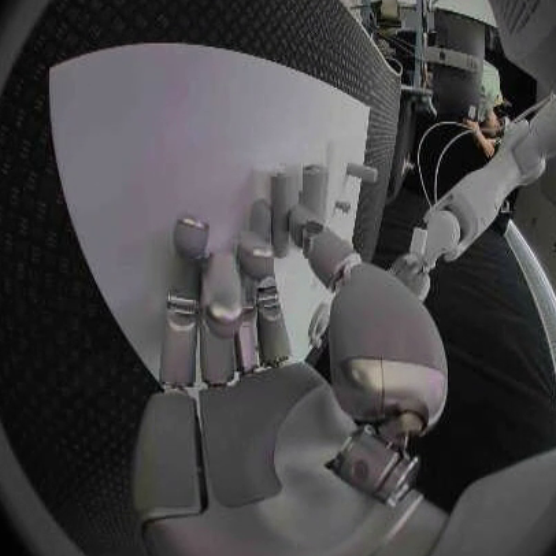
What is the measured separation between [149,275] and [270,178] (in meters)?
0.103

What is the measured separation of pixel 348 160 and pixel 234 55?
207 millimetres

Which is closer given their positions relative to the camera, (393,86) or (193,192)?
(193,192)

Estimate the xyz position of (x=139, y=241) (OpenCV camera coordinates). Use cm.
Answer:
(-7.5, -1.4, 8.3)

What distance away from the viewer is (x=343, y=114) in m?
0.187

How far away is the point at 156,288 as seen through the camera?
0.326 feet

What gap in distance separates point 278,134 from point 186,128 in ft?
0.245

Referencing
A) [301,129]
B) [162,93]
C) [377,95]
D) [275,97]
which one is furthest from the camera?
[377,95]

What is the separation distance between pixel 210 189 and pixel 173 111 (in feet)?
0.143

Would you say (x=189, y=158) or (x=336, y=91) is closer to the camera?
(x=189, y=158)

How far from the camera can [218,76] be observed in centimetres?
7.9

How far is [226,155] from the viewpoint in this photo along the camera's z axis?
0.343 ft

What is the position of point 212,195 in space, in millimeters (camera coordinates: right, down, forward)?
(-42, -41, 108)

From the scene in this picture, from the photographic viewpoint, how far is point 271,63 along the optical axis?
98 mm

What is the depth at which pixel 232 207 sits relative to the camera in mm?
122

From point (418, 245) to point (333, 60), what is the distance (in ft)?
1.066

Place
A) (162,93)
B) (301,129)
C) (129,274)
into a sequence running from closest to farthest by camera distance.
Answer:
(162,93) < (129,274) < (301,129)

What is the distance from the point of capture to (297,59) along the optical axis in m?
0.111

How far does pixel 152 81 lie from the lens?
5.7 cm

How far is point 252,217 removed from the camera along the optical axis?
0.135 meters

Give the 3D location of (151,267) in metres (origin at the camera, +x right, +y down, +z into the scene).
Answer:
(-0.073, -0.003, 0.093)

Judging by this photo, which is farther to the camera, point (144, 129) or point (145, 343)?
point (145, 343)

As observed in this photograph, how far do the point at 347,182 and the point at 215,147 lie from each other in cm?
22.0
